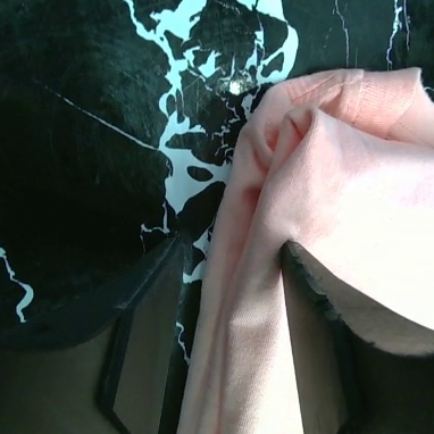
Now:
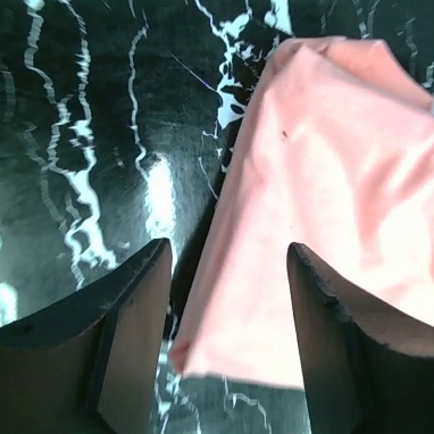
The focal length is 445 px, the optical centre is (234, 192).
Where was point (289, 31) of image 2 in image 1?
[280, 15]
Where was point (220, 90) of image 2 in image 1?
[166, 145]
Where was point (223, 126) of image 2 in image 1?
[177, 209]
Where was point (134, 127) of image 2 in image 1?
[0, 253]
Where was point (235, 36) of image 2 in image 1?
[184, 37]
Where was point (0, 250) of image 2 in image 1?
out of view
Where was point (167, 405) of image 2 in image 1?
out of view
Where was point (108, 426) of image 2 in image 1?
on the gripper
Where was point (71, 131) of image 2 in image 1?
out of view
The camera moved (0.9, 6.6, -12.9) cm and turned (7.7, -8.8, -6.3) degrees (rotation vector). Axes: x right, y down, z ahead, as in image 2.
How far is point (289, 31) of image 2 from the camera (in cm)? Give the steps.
Same point in image 1: (280, 15)
Lens distortion: small
With the camera's turn undone = (280, 15) rotated by (-7.7, 8.8, 6.3) degrees = (363, 87)
Disparity in x = 363 − 289 = 74 px
Pixels from centre = 363 − 234 = 129 px
Depth = (focal length × move right − pixels from centre × move ahead) / disparity = (445 × 0.9 − 129 × (-12.9)) / 74 = (400.5 − (-1664.1)) / 74 = 2064.6 / 74 = 27.9 cm
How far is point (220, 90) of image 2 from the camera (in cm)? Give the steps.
Same point in image 1: (166, 145)
Lens distortion: small
With the camera's turn undone = (166, 145) rotated by (-7.7, 8.8, 6.3) degrees = (237, 202)
Disparity in y = 202 − 90 = 112 px
Pixels from centre = 202 − 192 = 10 px
Depth = (focal length × move down − pixels from centre × move ahead) / disparity = (445 × 6.6 − 10 × (-12.9)) / 112 = (2937 − (-129)) / 112 = 3066 / 112 = 27.4 cm
